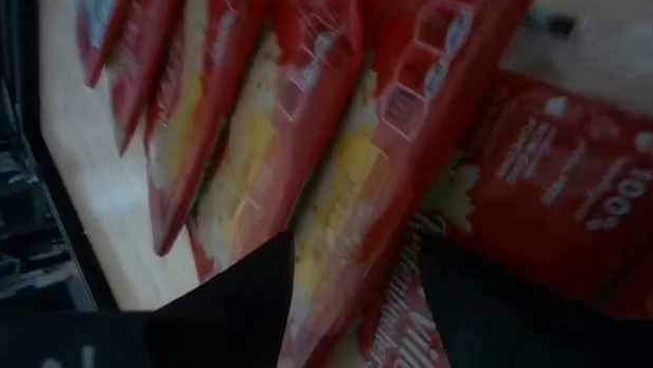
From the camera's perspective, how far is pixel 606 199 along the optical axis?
7.9 cm

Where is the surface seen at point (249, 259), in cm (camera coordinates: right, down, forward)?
(-1.8, 1.8, 8.2)

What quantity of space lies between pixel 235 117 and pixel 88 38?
18.5 cm

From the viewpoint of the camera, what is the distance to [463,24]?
76mm

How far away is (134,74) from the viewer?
218 millimetres

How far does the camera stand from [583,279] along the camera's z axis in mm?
84

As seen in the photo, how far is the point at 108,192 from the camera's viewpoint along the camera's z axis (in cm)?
35.8

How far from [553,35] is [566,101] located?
0.023 m

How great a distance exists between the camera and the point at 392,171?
3.75 inches

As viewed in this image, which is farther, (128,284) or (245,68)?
(128,284)

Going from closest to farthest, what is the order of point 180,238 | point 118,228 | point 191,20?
point 191,20 → point 180,238 → point 118,228

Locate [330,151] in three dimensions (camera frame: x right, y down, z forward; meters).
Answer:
(0.001, -0.011, 0.112)

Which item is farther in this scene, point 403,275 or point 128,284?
point 128,284

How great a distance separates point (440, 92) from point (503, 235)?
4.4 centimetres

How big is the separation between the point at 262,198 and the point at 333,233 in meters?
0.033

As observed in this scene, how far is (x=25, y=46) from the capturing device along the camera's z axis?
43.3 cm

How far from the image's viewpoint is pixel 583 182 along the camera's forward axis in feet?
0.266

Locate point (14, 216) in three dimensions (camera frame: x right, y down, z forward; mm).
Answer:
(-2882, 304, 3180)

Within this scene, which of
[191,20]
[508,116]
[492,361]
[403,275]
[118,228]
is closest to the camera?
[492,361]

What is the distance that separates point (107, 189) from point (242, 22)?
313 millimetres

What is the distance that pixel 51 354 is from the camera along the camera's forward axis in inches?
1.36

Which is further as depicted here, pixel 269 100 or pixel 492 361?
pixel 269 100

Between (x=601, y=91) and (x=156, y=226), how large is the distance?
8.67 inches
